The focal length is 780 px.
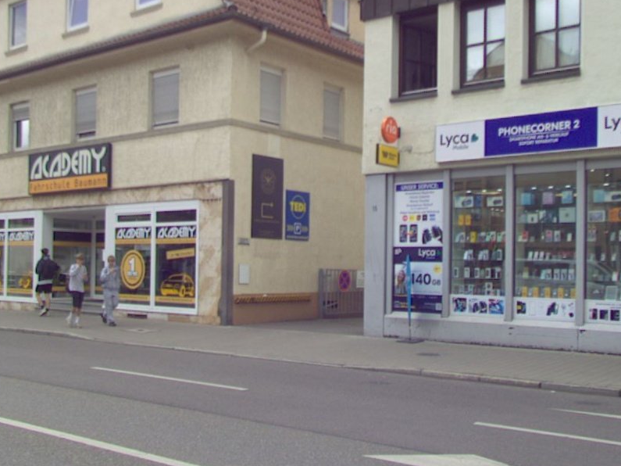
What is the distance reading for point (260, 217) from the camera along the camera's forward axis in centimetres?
1899

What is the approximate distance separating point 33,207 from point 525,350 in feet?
51.6

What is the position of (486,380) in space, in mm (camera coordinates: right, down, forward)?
(2321, 1904, 10438)

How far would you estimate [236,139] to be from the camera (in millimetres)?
18447

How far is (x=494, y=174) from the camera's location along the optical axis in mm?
14293

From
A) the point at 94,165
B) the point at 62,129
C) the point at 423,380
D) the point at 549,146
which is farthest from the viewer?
the point at 62,129

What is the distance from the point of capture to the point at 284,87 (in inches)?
785

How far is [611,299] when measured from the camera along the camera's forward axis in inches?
516

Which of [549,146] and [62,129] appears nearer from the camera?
[549,146]

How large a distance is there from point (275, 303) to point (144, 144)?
531cm

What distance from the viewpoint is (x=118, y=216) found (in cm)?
2084

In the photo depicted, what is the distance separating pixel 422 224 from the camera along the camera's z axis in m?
15.2

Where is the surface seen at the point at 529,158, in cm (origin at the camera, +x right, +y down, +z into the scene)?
(379, -126, 1373)

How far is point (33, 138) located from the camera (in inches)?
923

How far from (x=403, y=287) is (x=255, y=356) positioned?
140 inches

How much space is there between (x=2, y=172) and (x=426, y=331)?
15.8m

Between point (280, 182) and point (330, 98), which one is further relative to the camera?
point (330, 98)

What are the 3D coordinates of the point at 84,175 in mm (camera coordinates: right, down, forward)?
(-6297, -1556, 21501)

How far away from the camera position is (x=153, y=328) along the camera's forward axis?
1853 centimetres

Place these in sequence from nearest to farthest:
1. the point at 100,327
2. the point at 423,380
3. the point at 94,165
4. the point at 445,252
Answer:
the point at 423,380 < the point at 445,252 < the point at 100,327 < the point at 94,165

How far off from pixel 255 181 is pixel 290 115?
217cm

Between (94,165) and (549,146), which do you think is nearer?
(549,146)

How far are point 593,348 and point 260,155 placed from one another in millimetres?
9280
